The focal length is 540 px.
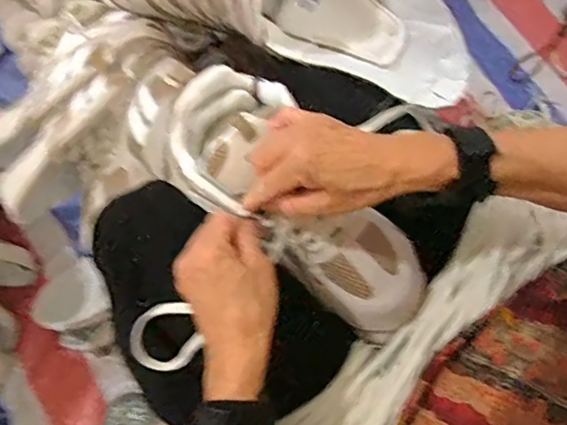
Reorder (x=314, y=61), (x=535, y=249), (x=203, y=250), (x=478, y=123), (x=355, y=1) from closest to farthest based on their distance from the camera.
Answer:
(x=203, y=250)
(x=535, y=249)
(x=314, y=61)
(x=355, y=1)
(x=478, y=123)

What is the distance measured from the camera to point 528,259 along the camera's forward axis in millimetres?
426

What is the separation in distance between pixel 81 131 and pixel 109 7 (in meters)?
0.149

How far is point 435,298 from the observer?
44.9 cm

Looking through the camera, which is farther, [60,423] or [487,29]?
[487,29]

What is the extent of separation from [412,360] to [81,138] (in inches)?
15.21

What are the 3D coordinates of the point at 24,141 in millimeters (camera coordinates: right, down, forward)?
(-269, -74, 583)

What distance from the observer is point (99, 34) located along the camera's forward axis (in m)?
0.592

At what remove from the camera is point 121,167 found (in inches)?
21.97

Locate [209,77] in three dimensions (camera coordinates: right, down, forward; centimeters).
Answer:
(-6.1, -11.3, 46.0)

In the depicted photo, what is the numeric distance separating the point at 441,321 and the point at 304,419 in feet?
0.434

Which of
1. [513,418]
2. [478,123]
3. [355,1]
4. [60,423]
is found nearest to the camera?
[513,418]

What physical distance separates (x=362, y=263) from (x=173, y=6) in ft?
1.167

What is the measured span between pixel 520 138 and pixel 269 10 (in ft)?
1.174

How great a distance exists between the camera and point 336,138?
375 mm

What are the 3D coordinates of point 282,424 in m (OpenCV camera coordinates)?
(0.000, 0.164, 0.421)

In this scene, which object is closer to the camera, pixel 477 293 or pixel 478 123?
pixel 477 293

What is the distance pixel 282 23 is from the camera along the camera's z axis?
58.5 centimetres

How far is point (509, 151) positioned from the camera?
1.169 ft

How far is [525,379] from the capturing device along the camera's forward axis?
0.344 metres

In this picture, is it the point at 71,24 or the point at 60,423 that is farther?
the point at 60,423

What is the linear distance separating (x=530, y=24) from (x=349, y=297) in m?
0.698

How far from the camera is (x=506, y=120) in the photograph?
82.0 cm
